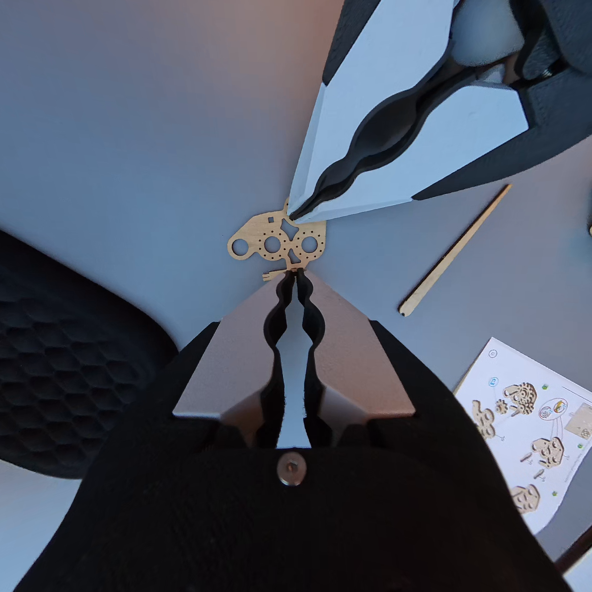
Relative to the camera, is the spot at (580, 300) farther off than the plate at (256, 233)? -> yes
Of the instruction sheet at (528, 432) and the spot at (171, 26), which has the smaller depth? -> the spot at (171, 26)
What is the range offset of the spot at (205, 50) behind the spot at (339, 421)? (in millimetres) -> ~64 mm
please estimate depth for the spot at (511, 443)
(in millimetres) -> ~201 mm
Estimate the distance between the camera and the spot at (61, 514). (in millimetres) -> ~188 mm
